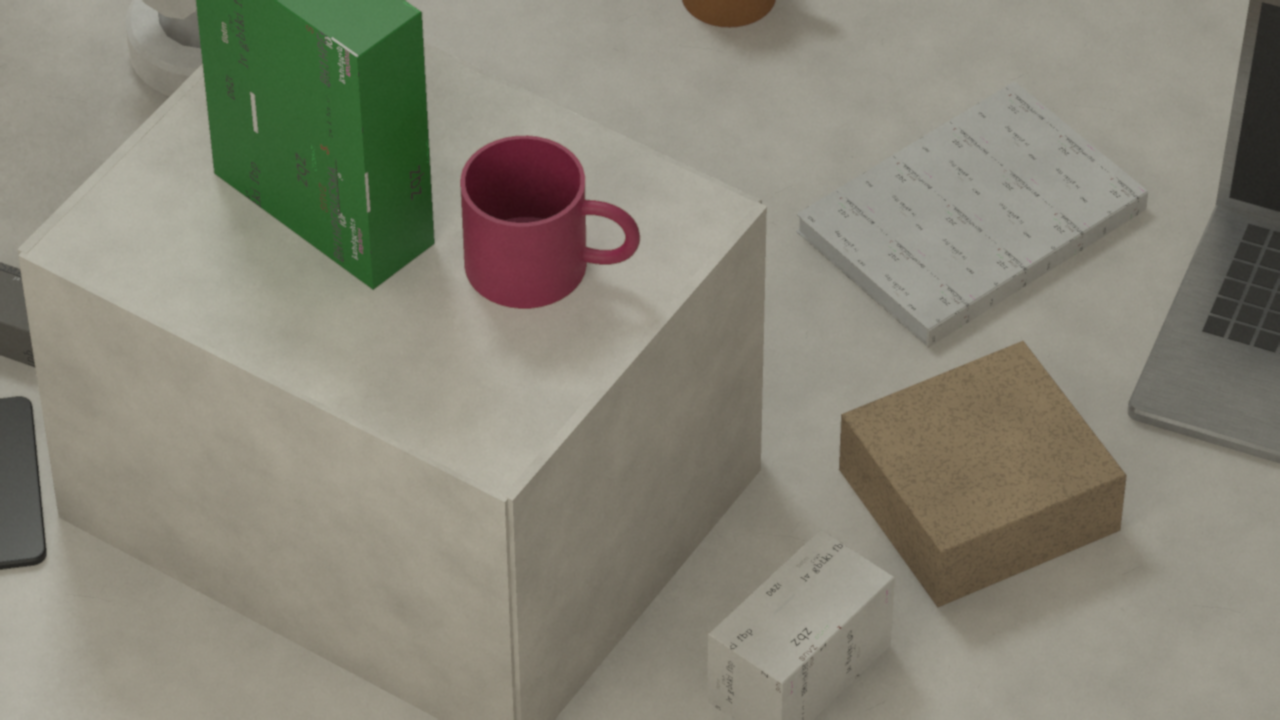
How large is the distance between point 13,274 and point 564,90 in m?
0.446

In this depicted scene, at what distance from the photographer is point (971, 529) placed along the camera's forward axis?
316.9cm

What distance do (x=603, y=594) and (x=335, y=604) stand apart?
0.177 m

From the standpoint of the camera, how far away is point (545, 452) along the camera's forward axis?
115.95 inches

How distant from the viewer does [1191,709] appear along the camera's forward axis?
10.321 feet

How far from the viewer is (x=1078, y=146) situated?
11.351 ft

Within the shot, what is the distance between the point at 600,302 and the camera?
3.028 metres

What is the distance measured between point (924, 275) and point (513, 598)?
52.0 cm

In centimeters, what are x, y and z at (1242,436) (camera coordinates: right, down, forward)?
(41.8, 5.3, 328.6)

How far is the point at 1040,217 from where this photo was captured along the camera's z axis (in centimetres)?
341.3

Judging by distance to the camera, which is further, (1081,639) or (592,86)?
(592,86)

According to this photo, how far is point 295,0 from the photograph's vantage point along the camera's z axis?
2909mm

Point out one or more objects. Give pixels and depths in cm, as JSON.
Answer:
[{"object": "mug", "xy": [531, 222], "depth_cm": 296.8}]

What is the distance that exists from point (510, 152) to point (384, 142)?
4.20 inches

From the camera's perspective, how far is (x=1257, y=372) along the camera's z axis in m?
3.325

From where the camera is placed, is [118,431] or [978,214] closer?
[118,431]

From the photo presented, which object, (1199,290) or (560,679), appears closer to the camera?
(560,679)

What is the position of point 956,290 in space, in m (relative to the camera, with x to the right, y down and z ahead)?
(0.225, -0.049, 3.367)
